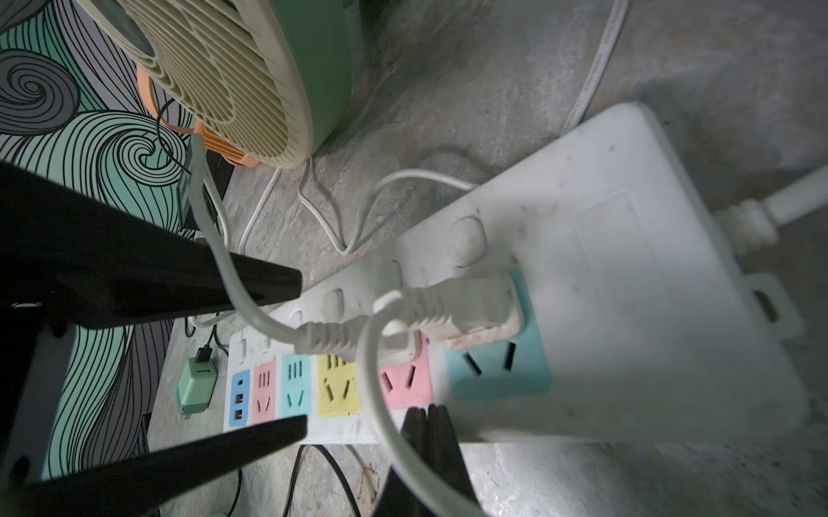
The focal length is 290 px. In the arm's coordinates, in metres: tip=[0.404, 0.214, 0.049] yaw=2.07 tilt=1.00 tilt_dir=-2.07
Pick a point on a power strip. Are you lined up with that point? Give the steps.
Power strip: at (645, 354)
Going straight down, the gripper lands at: (485, 406)
Error right in the image ≈ 0.062 m
Error up in the image ≈ 0.019 m
Image right, in the arm's axes = (cos(yaw), sin(yaw)) = (cos(2.07), sin(2.07)) = (-0.479, 0.878)
Image up, in the arm's axes = (-sin(yaw), cos(yaw)) = (-0.878, -0.479)
Move = error right × image right + error up × image up = 0.062 × (-0.479, 0.878) + 0.019 × (-0.878, -0.479) = (-0.046, 0.045) m
Goal = tip + move = (0.404, 0.214) + (-0.046, 0.045) = (0.358, 0.259) m
Distance to move = √((-0.046)² + 0.045²) = 0.064 m
Lined up (within 0.02 m)? 0.064 ≥ 0.02, so no
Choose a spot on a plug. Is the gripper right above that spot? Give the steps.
Plug: at (467, 313)
Going straight down, the gripper lands at: (485, 406)
Error right in the image ≈ 0.021 m, after correcting for the viewing angle (in raw pixels, the point is left of the landing spot)
Error up in the image ≈ 0.031 m
Image right, in the arm's axes = (cos(yaw), sin(yaw)) = (cos(2.07), sin(2.07)) = (-0.479, 0.878)
Image up, in the arm's axes = (-sin(yaw), cos(yaw)) = (-0.878, -0.479)
Move = error right × image right + error up × image up = 0.021 × (-0.479, 0.878) + 0.031 × (-0.878, -0.479) = (-0.037, 0.004) m
Goal = tip + move = (0.404, 0.214) + (-0.037, 0.004) = (0.367, 0.218) m
Distance to move = √((-0.037)² + 0.004²) = 0.037 m
Lined up (within 0.02 m)? 0.037 ≥ 0.02, so no
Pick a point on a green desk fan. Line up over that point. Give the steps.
Green desk fan: at (251, 61)
Going straight down, the gripper lands at: (485, 406)
Error right in the image ≈ -0.076 m
Error up in the image ≈ 0.158 m
Image right, in the arm's axes = (cos(yaw), sin(yaw)) = (cos(2.07), sin(2.07)) = (-0.479, 0.878)
Image up, in the arm's axes = (-sin(yaw), cos(yaw)) = (-0.878, -0.479)
Move = error right × image right + error up × image up = -0.076 × (-0.479, 0.878) + 0.158 × (-0.878, -0.479) = (-0.102, -0.142) m
Goal = tip + move = (0.404, 0.214) + (-0.102, -0.142) = (0.302, 0.072) m
Distance to move = √((-0.102)² + (-0.142)²) = 0.175 m
Lined up already (within 0.02 m)? 0.175 ≥ 0.02, so no
